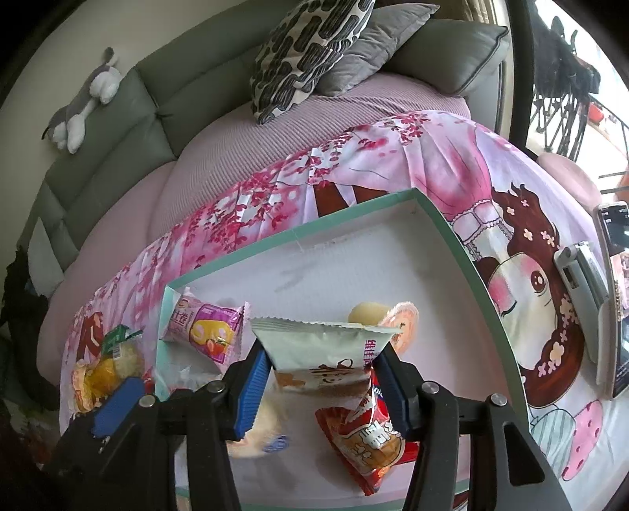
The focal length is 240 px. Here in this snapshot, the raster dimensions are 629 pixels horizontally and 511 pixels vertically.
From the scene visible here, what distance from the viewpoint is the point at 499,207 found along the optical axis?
0.608 ft

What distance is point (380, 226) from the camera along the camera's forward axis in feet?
0.726

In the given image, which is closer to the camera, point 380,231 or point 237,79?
point 380,231

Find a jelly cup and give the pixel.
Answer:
[392,318]

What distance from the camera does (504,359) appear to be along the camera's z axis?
11.8 centimetres

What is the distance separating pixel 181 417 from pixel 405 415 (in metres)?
0.076

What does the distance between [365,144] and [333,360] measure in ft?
0.995

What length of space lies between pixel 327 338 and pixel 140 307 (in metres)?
0.339

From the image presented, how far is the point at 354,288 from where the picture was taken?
200 mm

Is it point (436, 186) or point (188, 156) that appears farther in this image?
point (188, 156)

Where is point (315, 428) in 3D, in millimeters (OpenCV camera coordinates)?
(-3, 111, 153)

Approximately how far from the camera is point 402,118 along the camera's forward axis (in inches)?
12.28

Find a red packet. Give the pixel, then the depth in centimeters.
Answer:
(365,436), 9.8 centimeters

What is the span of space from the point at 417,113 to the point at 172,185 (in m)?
0.551

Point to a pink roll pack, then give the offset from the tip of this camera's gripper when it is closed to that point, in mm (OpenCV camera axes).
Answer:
(205, 328), offset (-98, 7, 57)

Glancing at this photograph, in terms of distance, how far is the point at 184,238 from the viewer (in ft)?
1.071

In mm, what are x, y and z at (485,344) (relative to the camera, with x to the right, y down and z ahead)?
(117, 47, 137)

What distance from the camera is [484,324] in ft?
0.459

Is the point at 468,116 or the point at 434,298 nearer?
the point at 434,298

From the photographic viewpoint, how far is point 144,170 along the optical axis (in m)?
0.719
